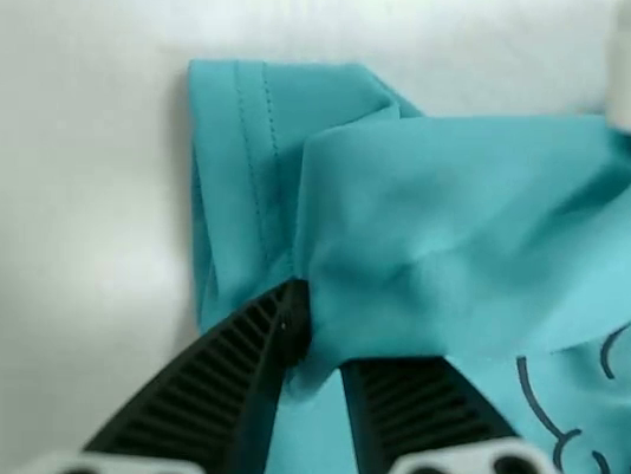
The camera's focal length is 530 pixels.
pixel [127, 449] depth value (centimetres)	8
distance between pixel [127, 449] and pixel [174, 345] (centimetres)	9
camera-to-pixel [92, 304] distance (centimetres)	17
camera range to pixel [162, 350] (centimetres)	18
depth of pixel [174, 345] (centimetres)	18
straight-line distance pixel [53, 21] to pixel [92, 304] (centimetres)	8
depth of pixel [53, 21] (centimetres)	15
Euclidean distance pixel [259, 134] to pixel [162, 350] (centimetres)	8
